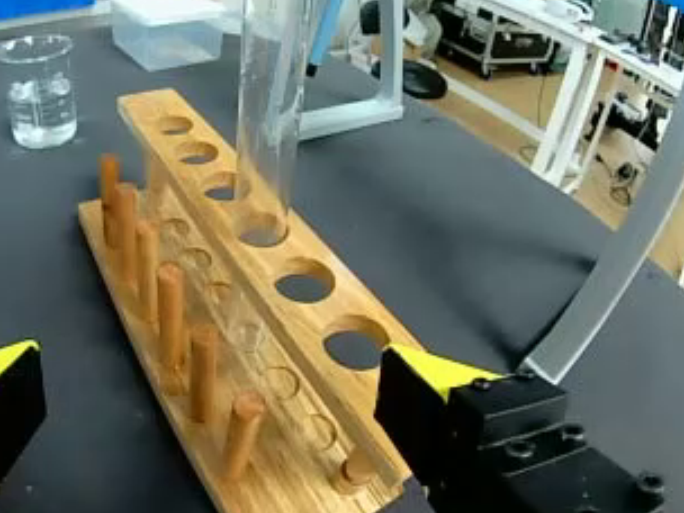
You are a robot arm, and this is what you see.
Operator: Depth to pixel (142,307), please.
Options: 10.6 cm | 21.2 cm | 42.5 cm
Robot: 21.2 cm
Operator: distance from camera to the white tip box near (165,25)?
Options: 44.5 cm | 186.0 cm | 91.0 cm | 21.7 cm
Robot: 44.5 cm
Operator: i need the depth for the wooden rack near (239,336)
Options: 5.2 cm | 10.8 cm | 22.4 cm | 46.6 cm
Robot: 22.4 cm
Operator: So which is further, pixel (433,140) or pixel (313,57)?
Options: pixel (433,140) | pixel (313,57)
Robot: pixel (433,140)
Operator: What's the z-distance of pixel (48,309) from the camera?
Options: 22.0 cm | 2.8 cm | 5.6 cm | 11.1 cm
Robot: 22.0 cm
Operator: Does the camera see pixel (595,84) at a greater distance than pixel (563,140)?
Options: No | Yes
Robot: No
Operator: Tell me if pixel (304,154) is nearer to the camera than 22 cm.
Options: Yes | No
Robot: No
